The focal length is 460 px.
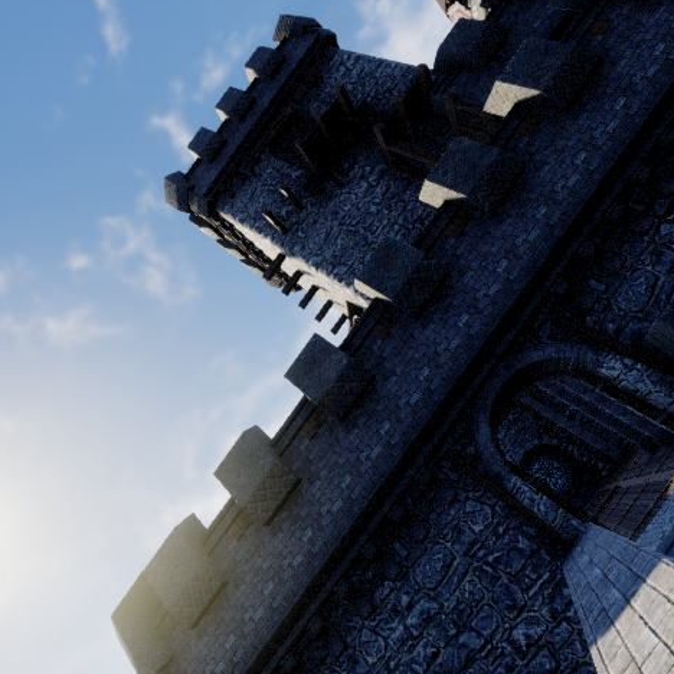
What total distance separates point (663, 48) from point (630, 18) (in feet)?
4.10

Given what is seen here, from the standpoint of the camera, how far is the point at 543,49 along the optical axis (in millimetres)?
11439

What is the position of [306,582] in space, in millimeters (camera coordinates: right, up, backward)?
(-720, -5368, -10188)

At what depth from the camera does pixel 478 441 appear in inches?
402

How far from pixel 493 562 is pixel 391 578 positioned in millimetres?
2083

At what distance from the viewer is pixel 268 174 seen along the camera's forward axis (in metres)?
21.3

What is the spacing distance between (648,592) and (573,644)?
6655 mm

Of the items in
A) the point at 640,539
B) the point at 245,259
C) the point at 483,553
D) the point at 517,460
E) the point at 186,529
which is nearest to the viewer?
the point at 483,553

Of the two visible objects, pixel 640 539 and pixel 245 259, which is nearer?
pixel 640 539

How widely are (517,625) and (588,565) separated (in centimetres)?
365

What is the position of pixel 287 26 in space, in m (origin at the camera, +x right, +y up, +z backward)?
(-2.59, 15.77, -22.92)

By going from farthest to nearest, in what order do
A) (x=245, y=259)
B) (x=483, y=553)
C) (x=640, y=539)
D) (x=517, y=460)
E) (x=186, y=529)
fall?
(x=245, y=259) → (x=517, y=460) → (x=186, y=529) → (x=640, y=539) → (x=483, y=553)

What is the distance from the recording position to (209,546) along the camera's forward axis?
36.9ft

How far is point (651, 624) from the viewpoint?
3.10 m

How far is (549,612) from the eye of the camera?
901cm

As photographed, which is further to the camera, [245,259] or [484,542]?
[245,259]

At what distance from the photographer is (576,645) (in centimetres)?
873

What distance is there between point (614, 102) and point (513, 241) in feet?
12.7

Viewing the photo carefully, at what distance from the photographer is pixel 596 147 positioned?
1079 cm

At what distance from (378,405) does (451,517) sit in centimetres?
277

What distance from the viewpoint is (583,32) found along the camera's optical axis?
459 inches

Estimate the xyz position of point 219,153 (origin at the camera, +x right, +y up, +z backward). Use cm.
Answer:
(-592, 919, -2238)

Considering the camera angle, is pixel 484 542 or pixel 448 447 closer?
pixel 484 542
